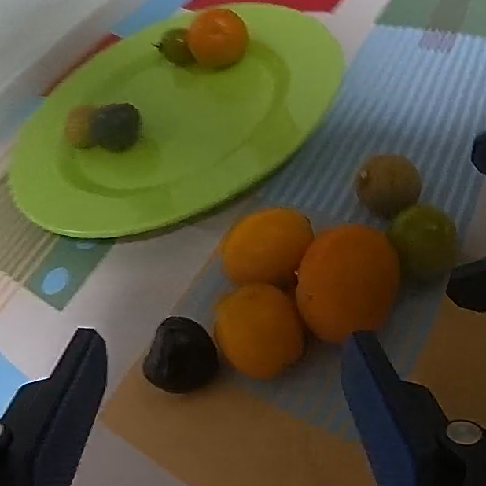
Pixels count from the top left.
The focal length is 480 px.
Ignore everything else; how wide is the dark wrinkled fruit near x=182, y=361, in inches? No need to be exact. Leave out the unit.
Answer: 1
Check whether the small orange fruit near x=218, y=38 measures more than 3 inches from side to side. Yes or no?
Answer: No
